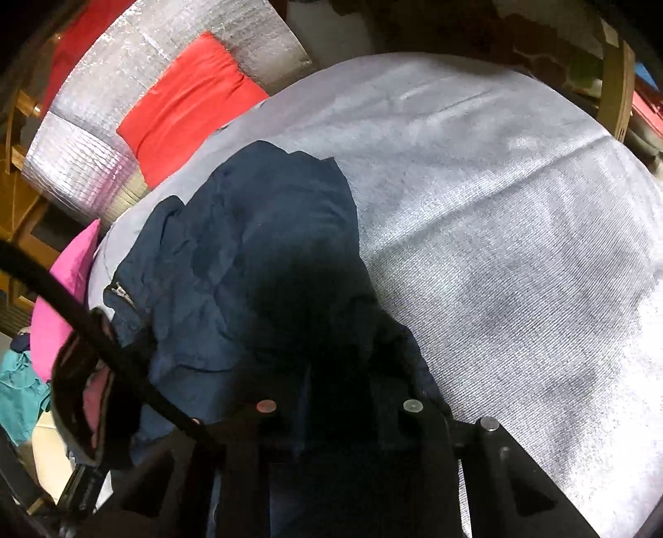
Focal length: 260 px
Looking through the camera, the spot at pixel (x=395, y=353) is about 10.4 cm away.
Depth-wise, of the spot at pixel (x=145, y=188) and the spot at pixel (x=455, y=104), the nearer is the spot at pixel (x=455, y=104).
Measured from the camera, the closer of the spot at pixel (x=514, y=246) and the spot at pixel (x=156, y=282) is the spot at pixel (x=514, y=246).
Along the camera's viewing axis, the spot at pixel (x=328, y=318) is 11.0 cm out.
